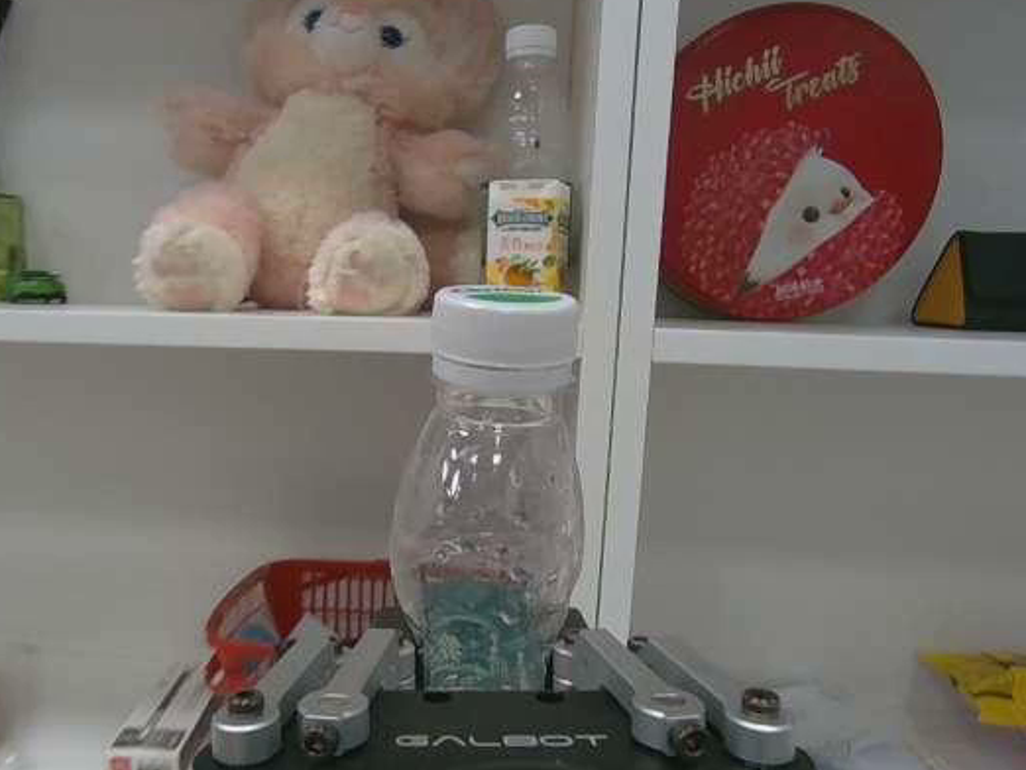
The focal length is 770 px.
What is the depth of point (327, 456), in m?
0.690
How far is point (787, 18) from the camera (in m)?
0.516
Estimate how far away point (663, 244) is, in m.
0.555
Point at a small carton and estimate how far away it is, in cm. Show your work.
Position in the image: (527, 211)
Edge pixels: (486, 235), (569, 235)
Size in the image = 569 − 486 = 83 px
Physical size ≈ 4.7 cm
Distance = focal length × physical size / size in the image = 770 × 4.7 / 83 = 43.6 cm
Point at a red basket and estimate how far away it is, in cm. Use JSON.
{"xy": [264, 607], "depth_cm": 66.7}
